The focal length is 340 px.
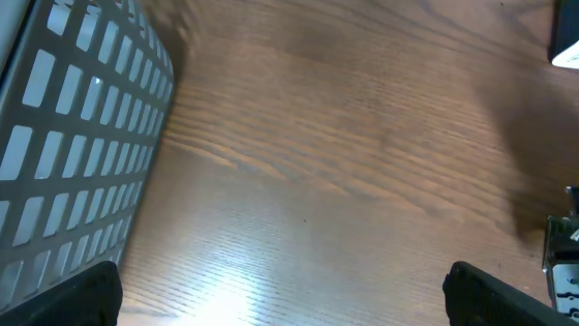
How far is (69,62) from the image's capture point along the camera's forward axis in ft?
0.57

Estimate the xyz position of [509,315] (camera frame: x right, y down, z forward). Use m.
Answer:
(0.044, 0.031, 0.069)

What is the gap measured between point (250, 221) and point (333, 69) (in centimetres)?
20.1

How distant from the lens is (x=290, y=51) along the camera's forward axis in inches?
15.57

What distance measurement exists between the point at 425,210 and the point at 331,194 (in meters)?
0.11

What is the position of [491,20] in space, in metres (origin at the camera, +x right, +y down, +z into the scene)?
(0.237, -0.168, 0.399)

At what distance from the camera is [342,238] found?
387 mm

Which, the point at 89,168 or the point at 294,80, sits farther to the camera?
the point at 294,80

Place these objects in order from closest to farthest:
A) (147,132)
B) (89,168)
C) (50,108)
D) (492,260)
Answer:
(50,108), (89,168), (147,132), (492,260)

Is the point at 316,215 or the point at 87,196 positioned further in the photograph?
the point at 316,215

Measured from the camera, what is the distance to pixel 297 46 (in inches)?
15.58

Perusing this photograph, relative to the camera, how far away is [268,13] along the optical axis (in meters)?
0.40

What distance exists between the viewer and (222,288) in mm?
384

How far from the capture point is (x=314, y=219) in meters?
0.39

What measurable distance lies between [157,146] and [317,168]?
0.19 metres

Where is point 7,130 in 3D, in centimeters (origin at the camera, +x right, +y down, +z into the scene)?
(-12.4, -1.4, 14.2)

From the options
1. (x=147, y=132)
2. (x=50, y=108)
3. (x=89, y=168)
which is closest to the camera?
(x=50, y=108)

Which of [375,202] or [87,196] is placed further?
[375,202]

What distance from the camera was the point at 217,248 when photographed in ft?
1.26

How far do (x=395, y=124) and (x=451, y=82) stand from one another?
3.24 inches

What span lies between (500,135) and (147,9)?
44.1cm

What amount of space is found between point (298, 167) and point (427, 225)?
0.16m

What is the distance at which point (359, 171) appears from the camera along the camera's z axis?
1.280 feet
